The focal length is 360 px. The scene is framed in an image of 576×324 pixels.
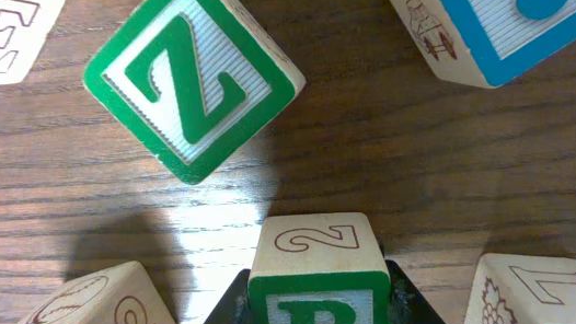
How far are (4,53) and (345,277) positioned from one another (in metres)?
0.094

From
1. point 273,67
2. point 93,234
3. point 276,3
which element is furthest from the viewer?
point 93,234

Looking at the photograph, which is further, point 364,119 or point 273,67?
point 364,119

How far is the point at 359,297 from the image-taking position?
74 millimetres

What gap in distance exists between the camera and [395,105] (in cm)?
9.3

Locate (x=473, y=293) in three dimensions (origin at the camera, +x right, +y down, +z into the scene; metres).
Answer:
(0.056, 0.040, 0.104)

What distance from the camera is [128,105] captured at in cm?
6.8

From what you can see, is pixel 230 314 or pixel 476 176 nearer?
pixel 230 314

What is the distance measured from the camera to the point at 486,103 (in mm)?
90

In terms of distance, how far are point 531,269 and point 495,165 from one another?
1.19 inches

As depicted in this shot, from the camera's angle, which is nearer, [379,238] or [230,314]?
[230,314]

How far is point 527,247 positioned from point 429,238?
0.029 m

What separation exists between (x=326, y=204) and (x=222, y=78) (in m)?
0.052

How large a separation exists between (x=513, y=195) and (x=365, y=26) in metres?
0.063

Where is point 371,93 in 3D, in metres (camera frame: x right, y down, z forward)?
(0.022, -0.018, 0.093)

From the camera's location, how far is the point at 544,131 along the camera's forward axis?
0.299ft

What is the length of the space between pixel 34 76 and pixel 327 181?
0.085 m

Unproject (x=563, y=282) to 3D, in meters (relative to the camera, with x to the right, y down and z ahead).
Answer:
(0.071, 0.031, 0.087)

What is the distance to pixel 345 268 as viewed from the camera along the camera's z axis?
7.4 cm

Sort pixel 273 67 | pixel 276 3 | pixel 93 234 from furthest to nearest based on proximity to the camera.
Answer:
pixel 93 234, pixel 276 3, pixel 273 67

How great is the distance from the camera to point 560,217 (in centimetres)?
9.7

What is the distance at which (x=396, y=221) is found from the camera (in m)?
0.102

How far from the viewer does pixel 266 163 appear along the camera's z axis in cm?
10.1
